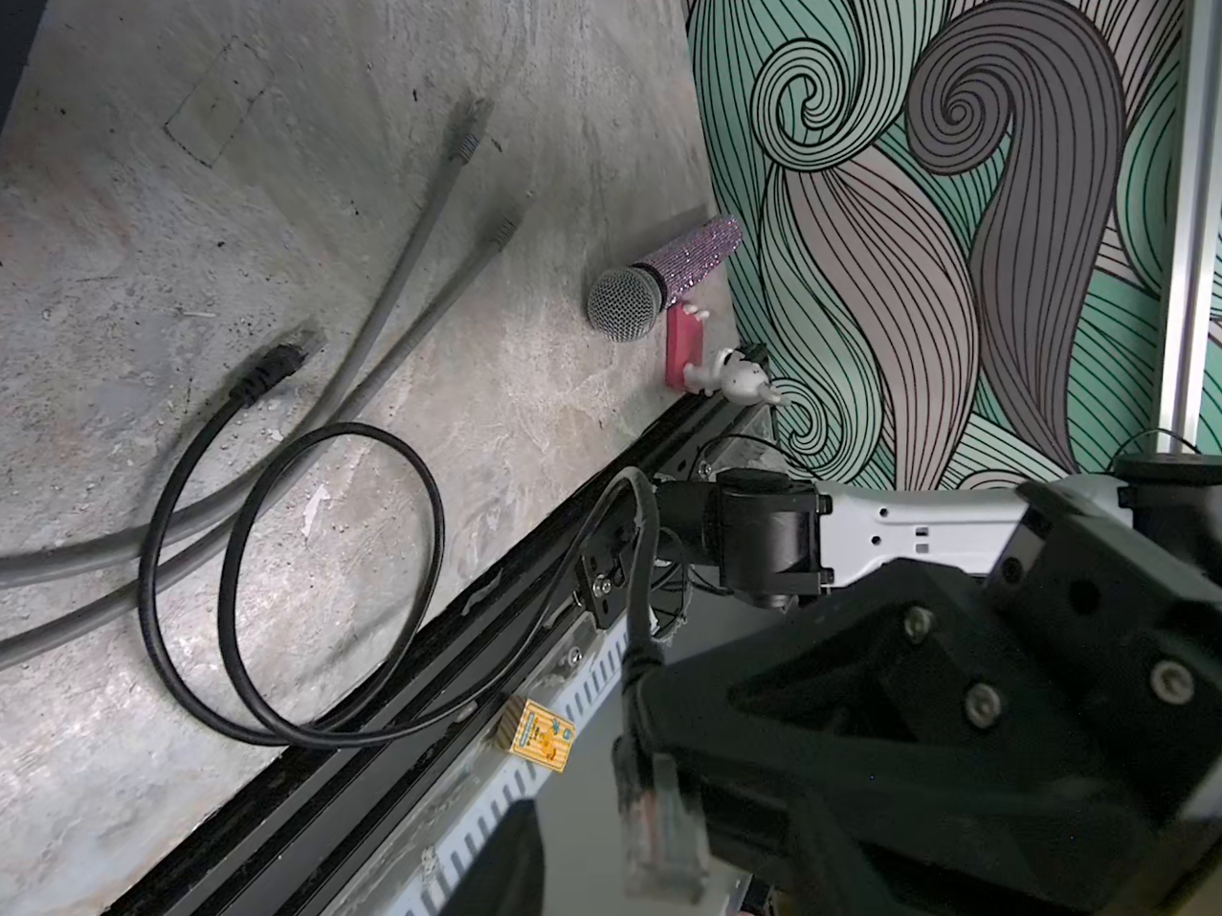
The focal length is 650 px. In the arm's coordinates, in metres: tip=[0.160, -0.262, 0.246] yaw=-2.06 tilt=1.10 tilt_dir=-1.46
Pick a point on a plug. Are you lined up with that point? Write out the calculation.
Plug: at (660, 826)
Spot straight below the gripper: (56, 642)
Gap right in the picture ≈ 0.006 m
Gap up in the picture ≈ -0.003 m
Picture right, in the arm's axes = (cos(yaw), sin(yaw)) = (cos(-2.06), sin(-2.06)) = (-0.470, -0.883)
Picture up, in the arm's axes = (-sin(yaw), cos(yaw)) = (0.883, -0.470)
Move = gap right × picture right + gap up × picture up = 0.006 × (-0.470, -0.883) + (-0.003) × (0.883, -0.470) = (-0.005, -0.004) m
Goal = tip + move = (0.160, -0.262) + (-0.005, -0.004) = (0.155, -0.266) m
Distance to move = √((-0.005)² + (-0.004)²) = 0.006 m
Lined up (within 0.02 m)? 0.006 < 0.02, so yes
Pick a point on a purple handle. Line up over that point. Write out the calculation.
Purple handle: at (655, 281)
Spot straight below the gripper: (56, 642)
Gap right in the picture ≈ 0.316 m
Gap up in the picture ≈ 0.193 m
Picture right, in the arm's axes = (cos(yaw), sin(yaw)) = (cos(-2.06), sin(-2.06)) = (-0.470, -0.883)
Picture up, in the arm's axes = (-sin(yaw), cos(yaw)) = (0.883, -0.470)
Move = gap right × picture right + gap up × picture up = 0.316 × (-0.470, -0.883) + 0.193 × (0.883, -0.470) = (0.022, -0.370) m
Goal = tip + move = (0.160, -0.262) + (0.022, -0.370) = (0.182, -0.632) m
Distance to move = √(0.022² + (-0.370)²) = 0.371 m
Already lined up (within 0.02 m)? 0.371 ≥ 0.02, so no
